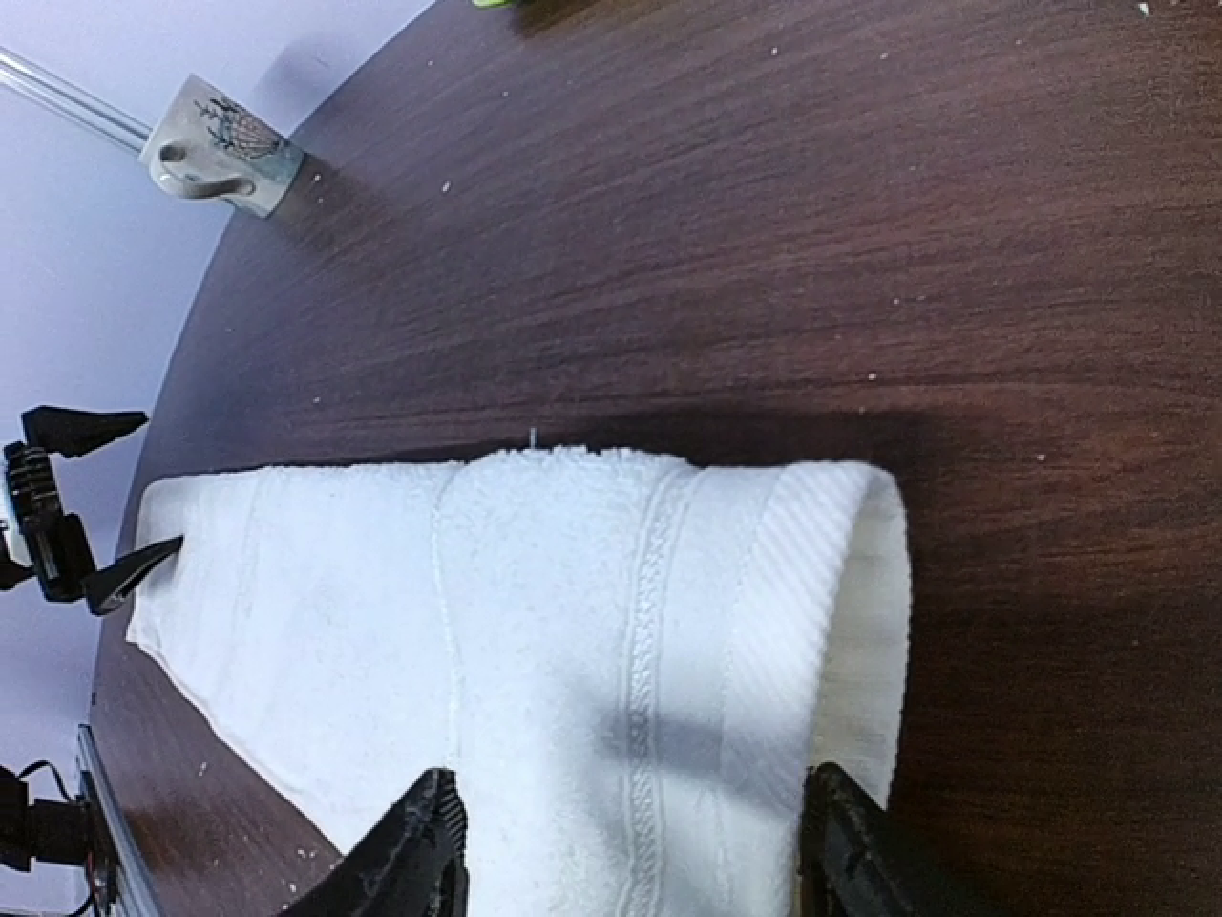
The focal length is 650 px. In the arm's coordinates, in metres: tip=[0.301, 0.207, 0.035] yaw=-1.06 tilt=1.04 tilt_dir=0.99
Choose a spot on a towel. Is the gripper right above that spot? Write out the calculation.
Towel: at (631, 640)
Spot straight below the gripper: (643, 800)
Gap right in the picture: about 0.004 m
Gap up in the picture: about 0.025 m
Picture right, in the arm's axes = (cos(yaw), sin(yaw)) = (cos(-1.06), sin(-1.06)) = (0.489, -0.872)
Picture up, in the arm's axes = (-sin(yaw), cos(yaw)) = (0.872, 0.489)
Move = gap right * picture right + gap up * picture up = 0.004 * (0.489, -0.872) + 0.025 * (0.872, 0.489) = (0.024, 0.009) m
New position = tip + move = (0.301, 0.207) + (0.024, 0.009) = (0.325, 0.216) m
Distance to move = sqrt(0.024^2 + 0.009^2) = 0.026 m
Lined up (within 0.02 m)? 0.026 >= 0.02, so no
